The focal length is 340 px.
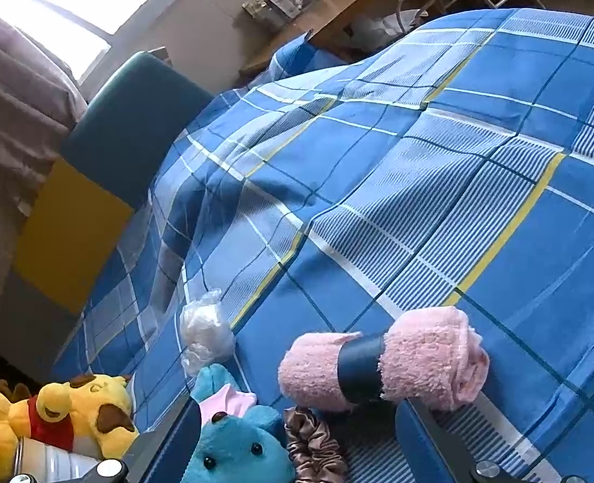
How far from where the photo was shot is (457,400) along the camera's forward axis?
13.2 cm

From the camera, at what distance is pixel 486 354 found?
0.480 feet

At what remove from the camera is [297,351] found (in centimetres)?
20.1

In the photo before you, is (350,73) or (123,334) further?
(123,334)

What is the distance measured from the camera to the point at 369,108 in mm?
365

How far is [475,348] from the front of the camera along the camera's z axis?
137 millimetres

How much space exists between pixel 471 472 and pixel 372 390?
0.10 m

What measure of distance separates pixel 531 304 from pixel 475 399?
0.199ft

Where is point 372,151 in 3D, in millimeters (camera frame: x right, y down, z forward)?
(74, -90, 319)

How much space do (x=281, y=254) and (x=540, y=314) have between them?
23.5cm

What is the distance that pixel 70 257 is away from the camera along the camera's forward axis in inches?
32.39

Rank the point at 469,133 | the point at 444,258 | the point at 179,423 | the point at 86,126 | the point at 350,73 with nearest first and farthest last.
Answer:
the point at 179,423 < the point at 444,258 < the point at 469,133 < the point at 350,73 < the point at 86,126

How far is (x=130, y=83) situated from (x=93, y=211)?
14.62 inches

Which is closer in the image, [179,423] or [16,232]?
[179,423]

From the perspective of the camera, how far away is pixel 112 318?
63.2cm

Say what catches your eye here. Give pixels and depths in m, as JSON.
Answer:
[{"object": "teal plush", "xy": [239, 467], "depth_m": 0.156}, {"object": "crumpled plastic bag", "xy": [205, 329], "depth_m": 0.295}, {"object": "yellow bear plush", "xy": [49, 422], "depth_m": 0.265}, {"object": "brown scrunchie", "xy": [318, 460], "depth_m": 0.167}, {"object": "pink rolled towel", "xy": [387, 364], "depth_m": 0.152}]

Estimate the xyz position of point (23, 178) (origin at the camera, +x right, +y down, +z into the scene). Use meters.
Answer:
(-0.900, -0.267, 0.836)

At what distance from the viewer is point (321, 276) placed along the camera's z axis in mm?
275
